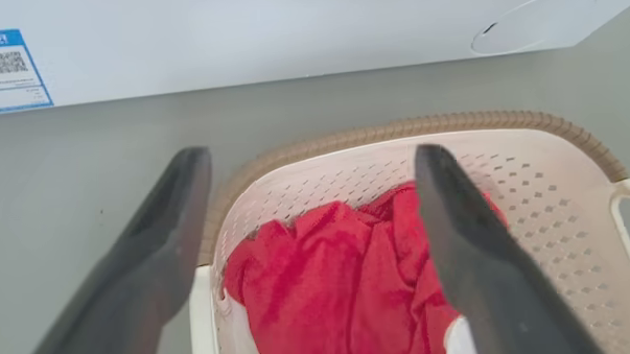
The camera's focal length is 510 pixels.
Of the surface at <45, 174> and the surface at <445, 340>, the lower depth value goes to the surface at <445, 340>.
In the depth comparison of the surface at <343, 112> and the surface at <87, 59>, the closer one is the surface at <87, 59>.
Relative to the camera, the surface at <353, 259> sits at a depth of 0.387 m.
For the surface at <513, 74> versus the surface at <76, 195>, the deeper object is the surface at <513, 74>.
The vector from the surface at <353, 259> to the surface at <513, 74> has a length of 0.273 m.
